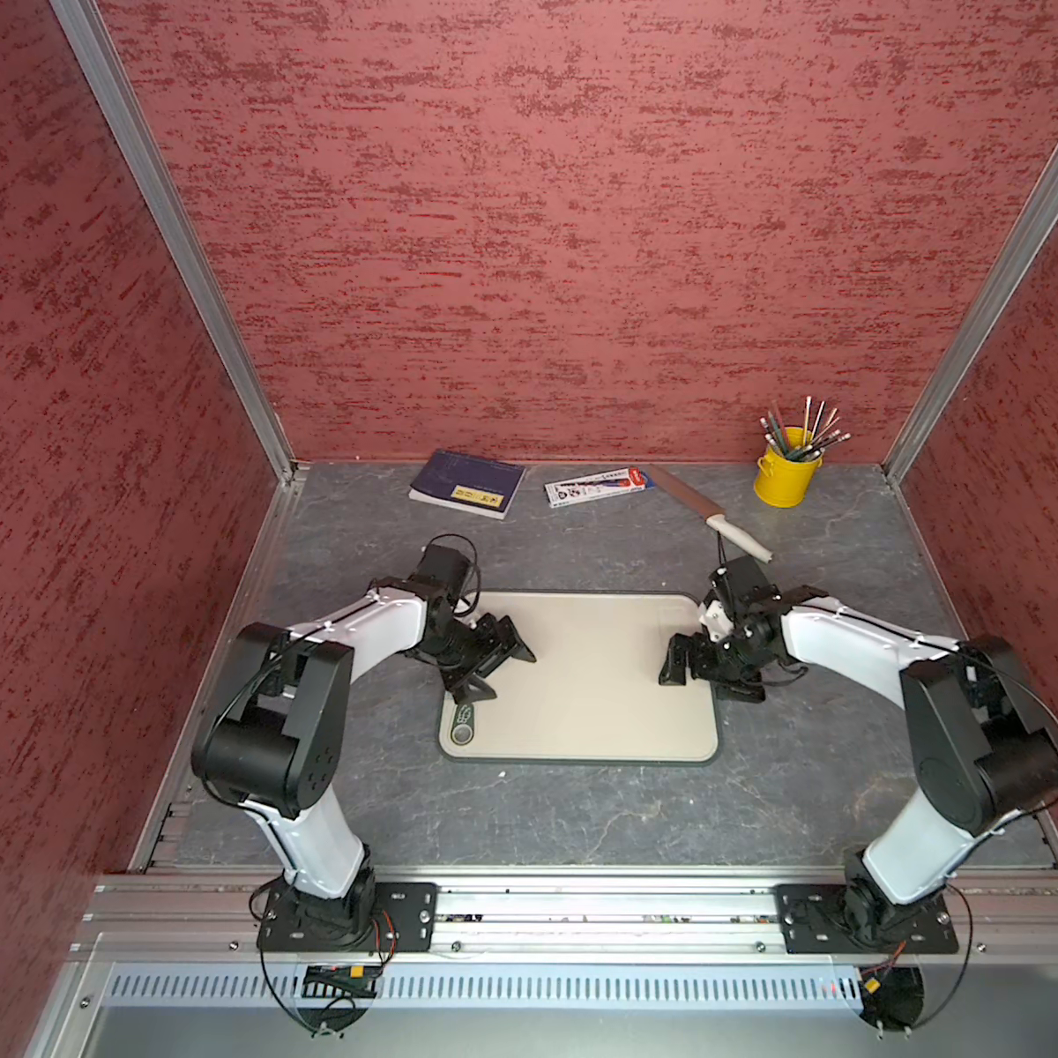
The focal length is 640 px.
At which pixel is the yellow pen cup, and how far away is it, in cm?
(780, 480), 113.3 cm
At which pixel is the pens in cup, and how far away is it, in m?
(815, 438), 1.112 m
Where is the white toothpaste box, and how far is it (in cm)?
(565, 493), 117.3 cm
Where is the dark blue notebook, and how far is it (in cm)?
(483, 488), 118.2 cm
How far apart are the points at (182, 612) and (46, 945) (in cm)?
41.3
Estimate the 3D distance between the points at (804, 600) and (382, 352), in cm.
77.7
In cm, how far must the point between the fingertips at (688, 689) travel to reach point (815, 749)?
19.1
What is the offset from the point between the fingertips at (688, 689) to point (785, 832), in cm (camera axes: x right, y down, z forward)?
10.5, 15.8, -10.2
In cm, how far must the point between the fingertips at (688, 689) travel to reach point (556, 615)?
23.7
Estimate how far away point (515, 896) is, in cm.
77.8
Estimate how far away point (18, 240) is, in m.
0.654
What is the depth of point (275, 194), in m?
0.877
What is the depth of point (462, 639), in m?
0.814
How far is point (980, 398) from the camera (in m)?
1.033
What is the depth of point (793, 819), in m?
0.832
